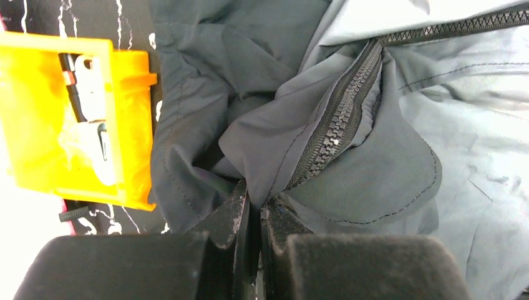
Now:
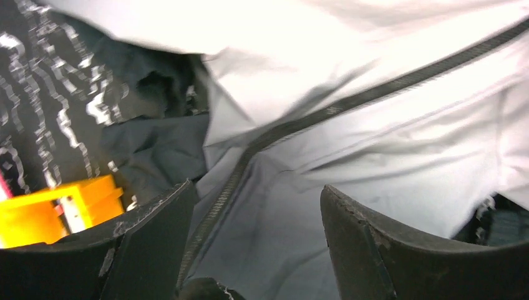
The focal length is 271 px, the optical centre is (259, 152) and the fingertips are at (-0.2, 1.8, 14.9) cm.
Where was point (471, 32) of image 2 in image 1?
out of view
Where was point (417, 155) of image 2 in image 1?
out of view
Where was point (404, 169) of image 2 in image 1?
out of view
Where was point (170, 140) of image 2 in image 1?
[248, 24]
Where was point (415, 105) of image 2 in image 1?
out of view
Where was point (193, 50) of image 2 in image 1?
out of view
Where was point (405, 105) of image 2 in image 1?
out of view
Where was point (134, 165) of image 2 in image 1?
[189, 46]
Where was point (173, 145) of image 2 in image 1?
[251, 32]
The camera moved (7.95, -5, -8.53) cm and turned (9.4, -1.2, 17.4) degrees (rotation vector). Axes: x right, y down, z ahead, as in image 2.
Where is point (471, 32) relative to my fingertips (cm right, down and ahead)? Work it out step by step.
In image 1: out of view, so can't triangulate
Estimated depth ≈ 22.8 cm
Right of the camera ≈ 18.2 cm
Down from the camera ≈ -10.3 cm
Offset = (right, down, depth) − fingertips = (18.2, -10.3, 22.8) − (-0.2, 1.8, 14.9) = (18.4, -12.1, 7.9) cm
Between the fingers? no
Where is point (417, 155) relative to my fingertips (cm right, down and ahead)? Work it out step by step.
In image 1: out of view, so can't triangulate
Estimated depth ≈ 31.3 cm
Right of the camera ≈ 18.5 cm
Down from the camera ≈ 0.3 cm
Offset = (right, down, depth) − fingertips = (18.5, 0.3, 31.3) − (-0.2, 1.8, 14.9) = (18.7, -1.5, 16.4) cm
Between the fingers? no
